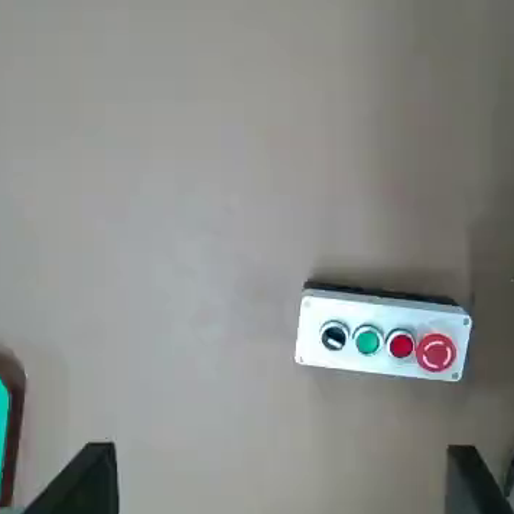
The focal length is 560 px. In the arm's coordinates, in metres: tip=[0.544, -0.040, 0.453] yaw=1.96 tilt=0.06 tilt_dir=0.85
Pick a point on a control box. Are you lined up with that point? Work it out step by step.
Control box: at (360, 329)
Where the gripper would land: (303, 243)
Error right in the picture ≈ 0.055 m
Error up in the picture ≈ -0.077 m
Picture right, in the arm's axes = (cos(yaw), sin(yaw)) = (cos(1.96), sin(1.96)) = (-0.379, 0.925)
Picture up, in the arm's axes = (-sin(yaw), cos(yaw)) = (-0.925, -0.379)
Move = error right × picture right + error up × picture up = 0.055 × (-0.379, 0.925) + (-0.077) × (-0.925, -0.379) = (0.050, 0.080) m
Goal = tip + move = (0.544, -0.040) + (0.050, 0.080) = (0.594, 0.040) m
Length of the move = √(0.050² + 0.080²) = 0.094 m
Lined up (within 0.02 m)? 0.094 ≥ 0.02, so no
